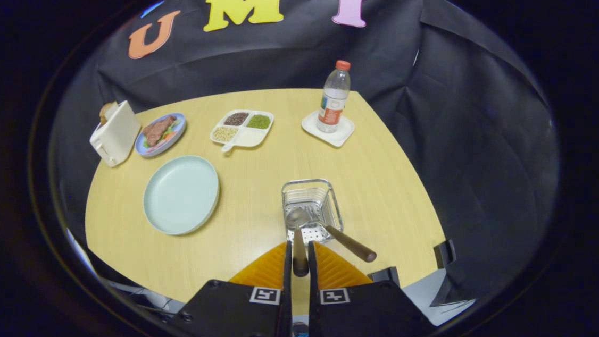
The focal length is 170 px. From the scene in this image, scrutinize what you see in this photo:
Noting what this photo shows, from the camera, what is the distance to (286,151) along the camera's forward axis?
0.43 meters

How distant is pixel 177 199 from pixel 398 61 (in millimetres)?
1142

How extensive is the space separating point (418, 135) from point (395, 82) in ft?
1.23

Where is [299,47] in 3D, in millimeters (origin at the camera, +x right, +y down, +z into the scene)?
(-8, -627, 582)

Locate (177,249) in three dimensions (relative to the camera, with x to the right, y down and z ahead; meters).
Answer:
(-0.255, 0.190, 0.244)

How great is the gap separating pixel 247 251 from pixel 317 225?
0.14 meters

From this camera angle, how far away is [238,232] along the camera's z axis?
0.29 metres

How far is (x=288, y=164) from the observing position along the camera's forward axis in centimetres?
40.0

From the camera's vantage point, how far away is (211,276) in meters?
0.22

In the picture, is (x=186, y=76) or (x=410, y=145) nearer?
(x=186, y=76)

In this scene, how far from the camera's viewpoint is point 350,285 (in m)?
0.07

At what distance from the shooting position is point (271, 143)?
0.44 m

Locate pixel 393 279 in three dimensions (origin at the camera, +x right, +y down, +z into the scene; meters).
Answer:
(0.163, 0.225, 0.202)

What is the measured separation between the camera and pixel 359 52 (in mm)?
617

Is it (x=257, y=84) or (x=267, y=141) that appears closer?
(x=267, y=141)

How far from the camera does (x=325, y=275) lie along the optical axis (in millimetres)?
85

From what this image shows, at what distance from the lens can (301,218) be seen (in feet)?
0.99

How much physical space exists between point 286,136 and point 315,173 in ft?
0.49

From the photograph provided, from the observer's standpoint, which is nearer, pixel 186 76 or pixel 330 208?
pixel 330 208

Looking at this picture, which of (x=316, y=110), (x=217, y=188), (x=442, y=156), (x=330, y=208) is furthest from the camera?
(x=442, y=156)

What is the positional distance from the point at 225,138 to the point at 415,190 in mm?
523

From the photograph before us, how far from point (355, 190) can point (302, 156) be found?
156 millimetres

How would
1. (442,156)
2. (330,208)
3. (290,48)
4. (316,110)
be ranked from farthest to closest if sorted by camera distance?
1. (442,156)
2. (290,48)
3. (316,110)
4. (330,208)
